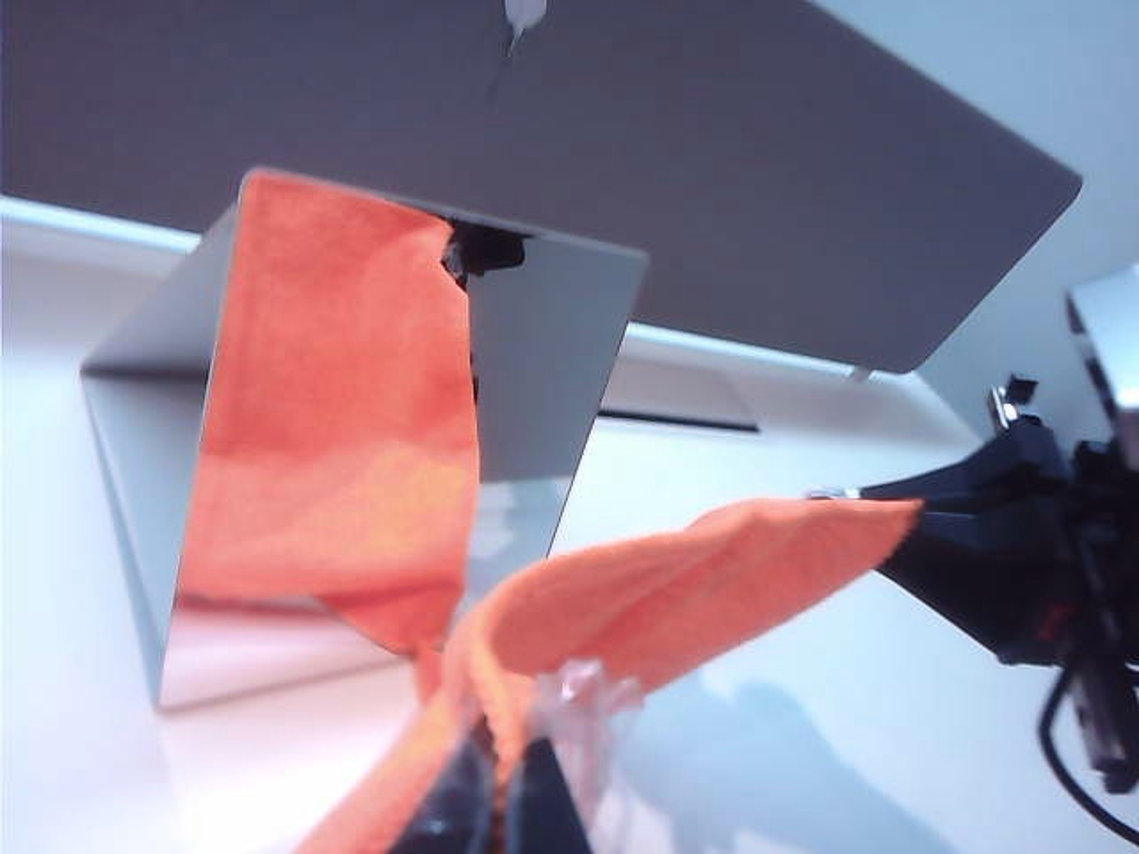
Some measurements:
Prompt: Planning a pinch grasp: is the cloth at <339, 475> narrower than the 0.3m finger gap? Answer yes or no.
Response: yes

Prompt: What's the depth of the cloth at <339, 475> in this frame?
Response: roughly 0.346m

